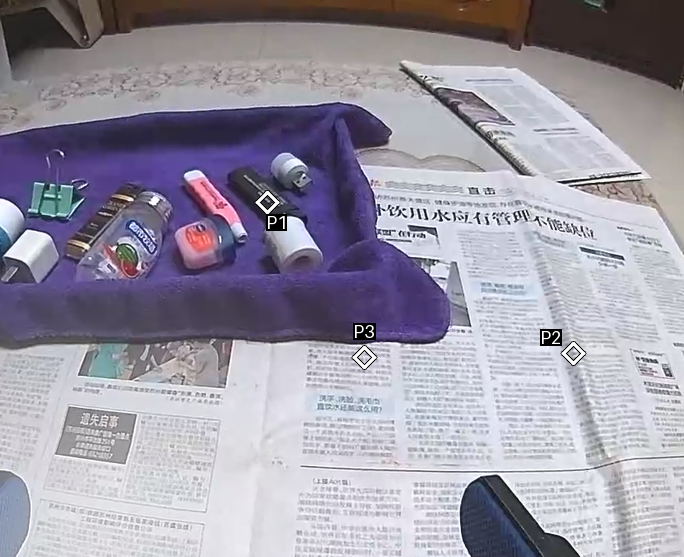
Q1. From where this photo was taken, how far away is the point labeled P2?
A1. It's roughly 30.7 centimeters from the lens.

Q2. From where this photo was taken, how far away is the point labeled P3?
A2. 29.2 centimeters or so.

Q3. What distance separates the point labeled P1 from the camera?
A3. Depth: 35.9 centimeters.

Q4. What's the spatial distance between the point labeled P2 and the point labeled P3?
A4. About 14.1 centimeters.

